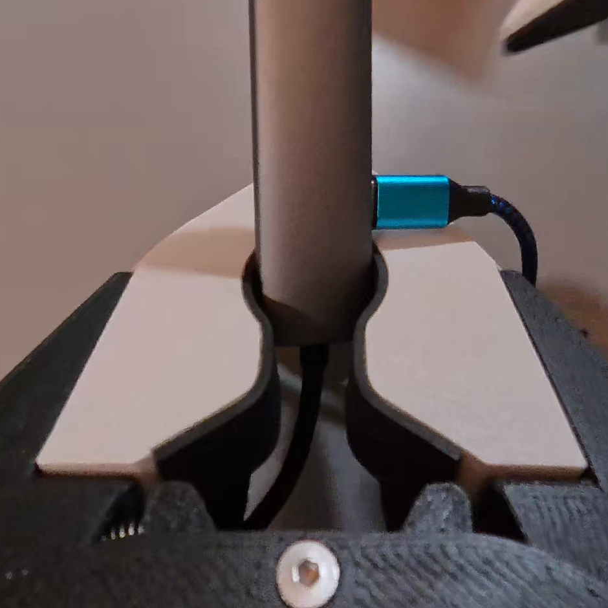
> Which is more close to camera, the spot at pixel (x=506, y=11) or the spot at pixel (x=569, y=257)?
the spot at pixel (x=569, y=257)
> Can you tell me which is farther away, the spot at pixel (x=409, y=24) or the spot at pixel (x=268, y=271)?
the spot at pixel (x=409, y=24)
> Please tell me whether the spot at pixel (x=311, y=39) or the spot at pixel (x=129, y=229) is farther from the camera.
the spot at pixel (x=129, y=229)
